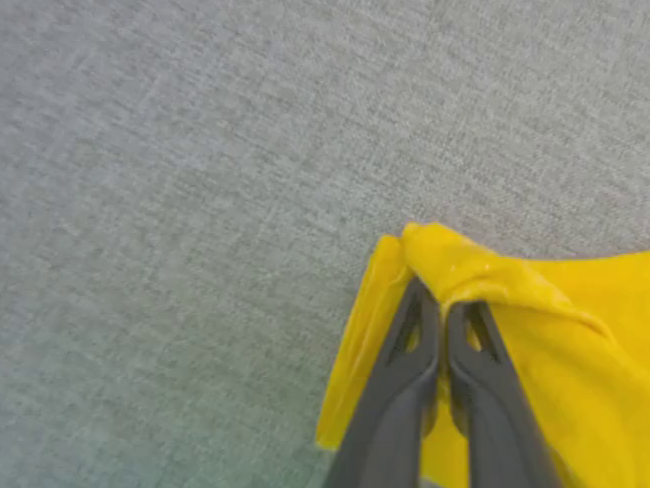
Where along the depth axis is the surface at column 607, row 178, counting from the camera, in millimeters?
108 mm.
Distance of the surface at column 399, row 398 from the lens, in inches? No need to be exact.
Maybe 3 in.
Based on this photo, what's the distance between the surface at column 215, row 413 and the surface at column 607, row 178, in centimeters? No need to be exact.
Somewhere around 10 cm.
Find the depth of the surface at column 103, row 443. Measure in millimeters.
It's roughly 104 mm from the lens.
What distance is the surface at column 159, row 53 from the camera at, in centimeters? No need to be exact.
That's 12 cm.
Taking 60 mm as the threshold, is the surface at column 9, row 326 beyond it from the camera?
yes
